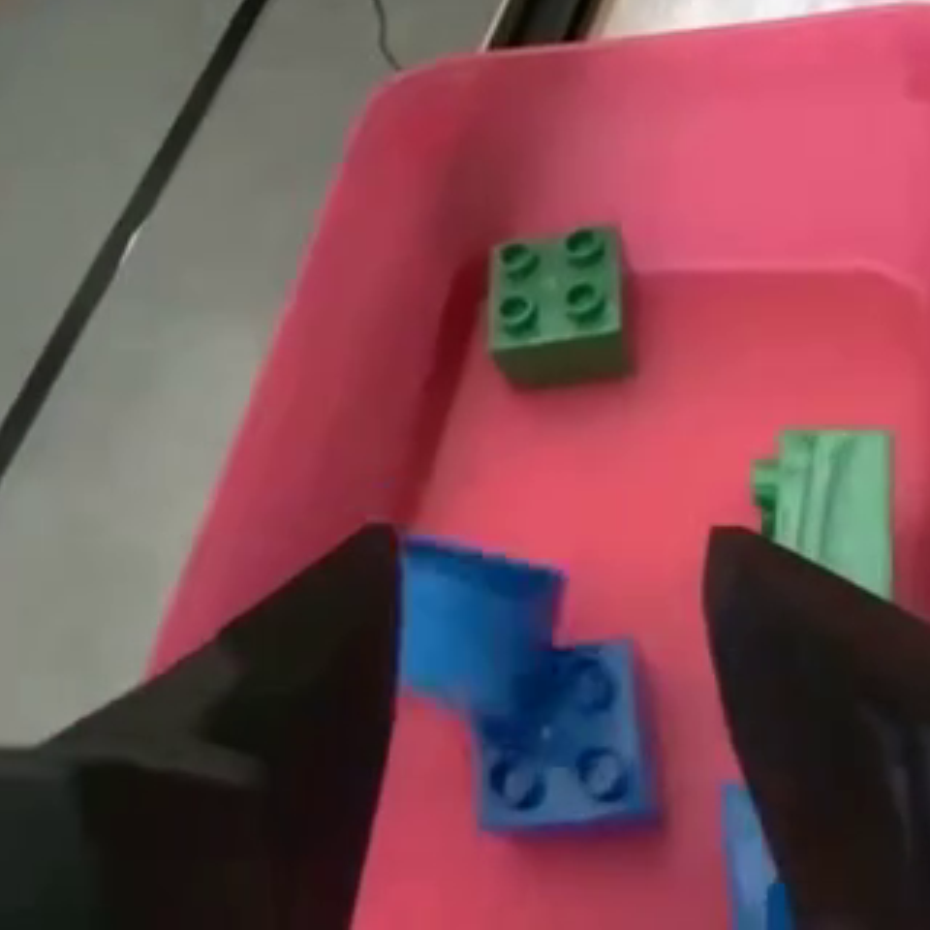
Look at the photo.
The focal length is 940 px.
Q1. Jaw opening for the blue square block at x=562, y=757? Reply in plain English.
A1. About 3.3 centimeters, judging by the image.

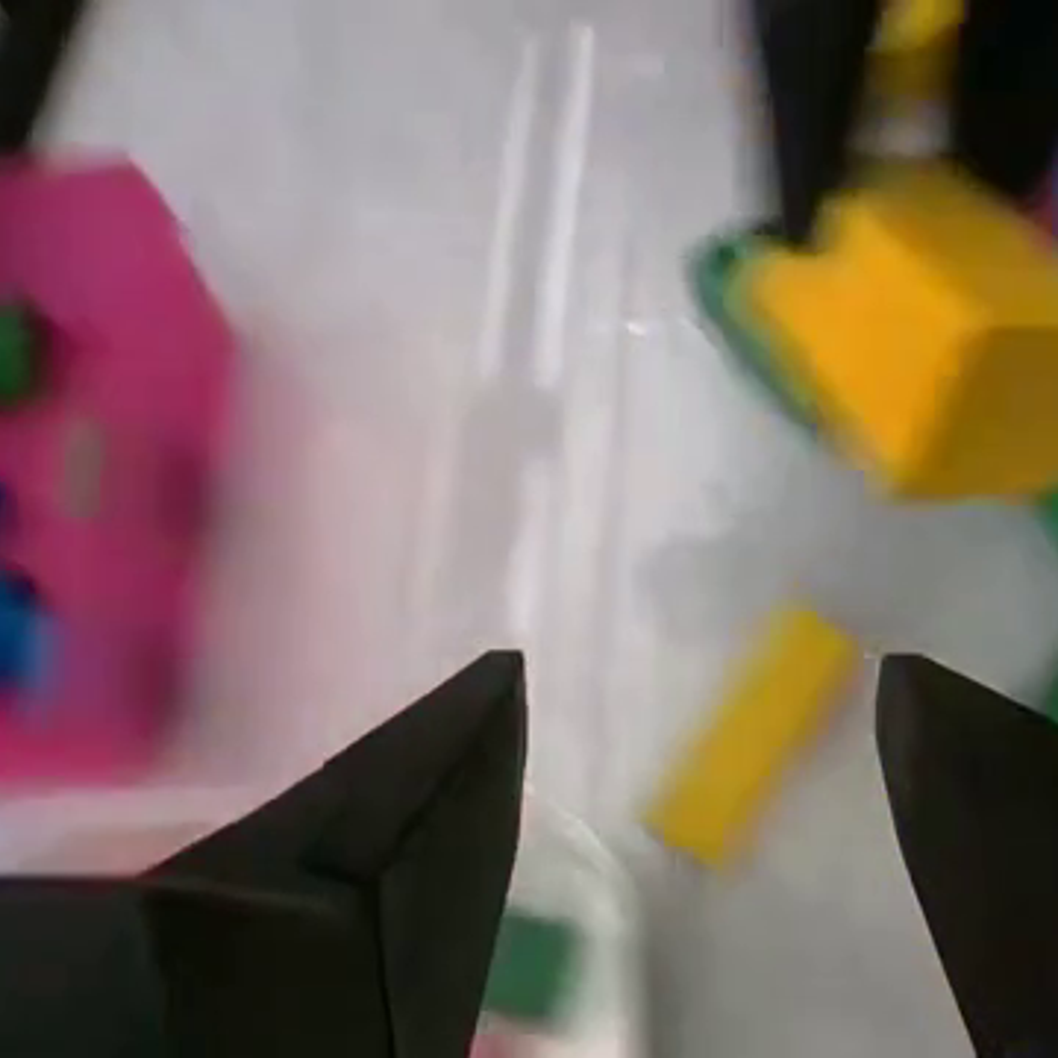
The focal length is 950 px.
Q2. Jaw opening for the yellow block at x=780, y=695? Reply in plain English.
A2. About 2.5 centimeters, judging by the image.

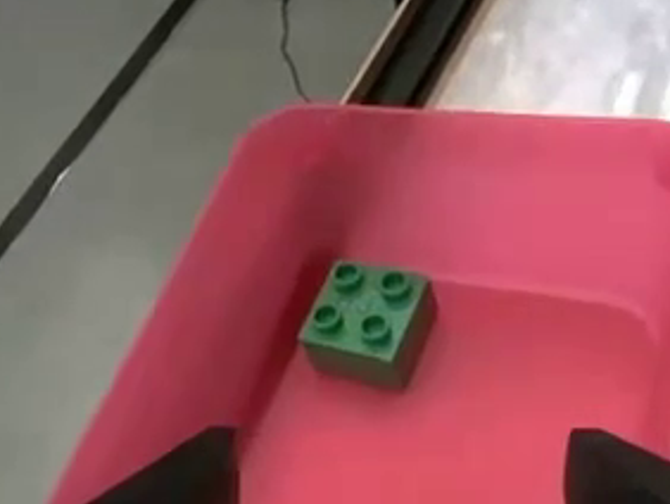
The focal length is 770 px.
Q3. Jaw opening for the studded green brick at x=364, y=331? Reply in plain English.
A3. About 3.7 centimeters, judging by the image.

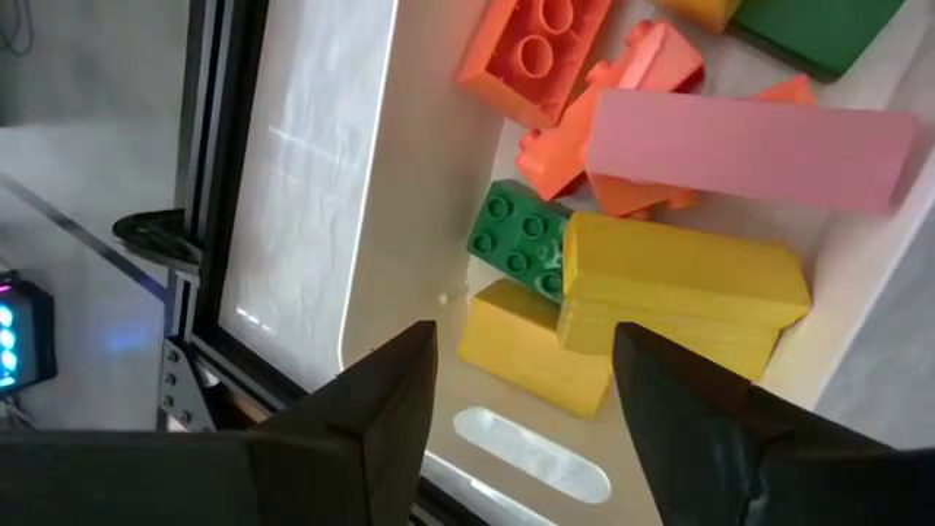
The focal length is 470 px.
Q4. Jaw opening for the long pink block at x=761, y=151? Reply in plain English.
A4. About 2.5 centimeters, judging by the image.

